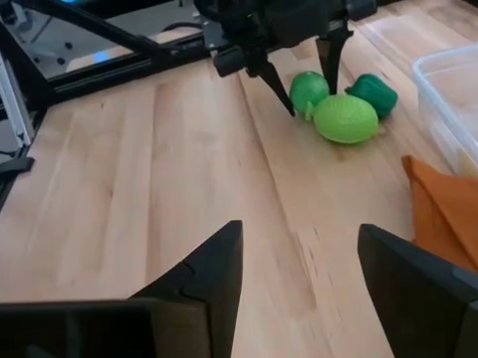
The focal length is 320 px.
[request] is the gripper right of the green ball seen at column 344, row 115? (yes/no)
[reply] no
[request] Would the fingertips go beyond being level with the green ball if the gripper moved 60 cm the way it points? (yes/no)
[reply] yes
